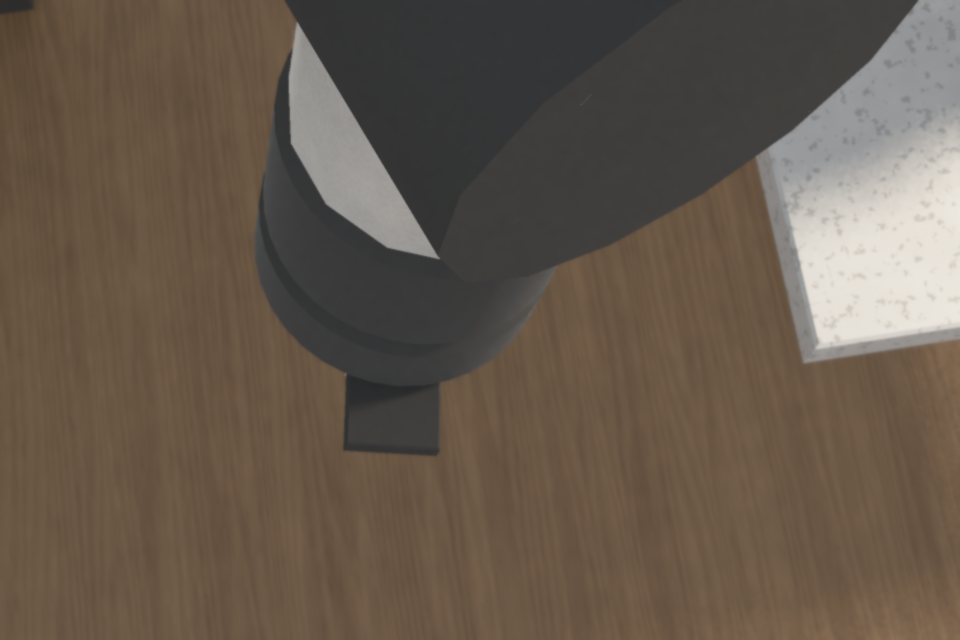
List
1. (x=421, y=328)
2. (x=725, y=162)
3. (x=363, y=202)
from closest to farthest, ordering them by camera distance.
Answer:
(x=725, y=162), (x=363, y=202), (x=421, y=328)

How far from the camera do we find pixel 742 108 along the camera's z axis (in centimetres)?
21.0

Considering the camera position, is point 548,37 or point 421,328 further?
point 421,328

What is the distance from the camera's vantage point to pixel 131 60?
1.608 meters

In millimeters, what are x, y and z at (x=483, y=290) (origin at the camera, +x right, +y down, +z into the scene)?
(1, -6, 274)

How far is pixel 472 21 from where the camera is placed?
0.171m

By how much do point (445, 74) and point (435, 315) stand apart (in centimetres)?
11.1

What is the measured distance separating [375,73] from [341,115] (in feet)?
0.160

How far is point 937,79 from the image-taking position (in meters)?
0.689

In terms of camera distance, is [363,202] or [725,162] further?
[363,202]

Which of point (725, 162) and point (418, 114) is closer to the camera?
point (418, 114)

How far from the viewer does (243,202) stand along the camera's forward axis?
5.105ft

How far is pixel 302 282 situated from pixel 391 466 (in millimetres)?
1187

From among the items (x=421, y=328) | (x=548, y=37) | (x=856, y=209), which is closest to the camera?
(x=548, y=37)

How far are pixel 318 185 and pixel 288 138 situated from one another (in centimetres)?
1.3

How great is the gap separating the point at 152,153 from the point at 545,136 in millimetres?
1459

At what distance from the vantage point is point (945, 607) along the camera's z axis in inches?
55.89

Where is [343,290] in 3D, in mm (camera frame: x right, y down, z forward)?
(-28, -6, 283)

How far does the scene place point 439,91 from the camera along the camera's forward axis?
178mm

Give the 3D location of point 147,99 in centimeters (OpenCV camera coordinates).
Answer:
(-38.4, -25.5, 159.4)

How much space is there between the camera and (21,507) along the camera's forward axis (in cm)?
146.2

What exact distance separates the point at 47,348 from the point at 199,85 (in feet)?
1.143

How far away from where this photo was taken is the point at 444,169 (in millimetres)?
180
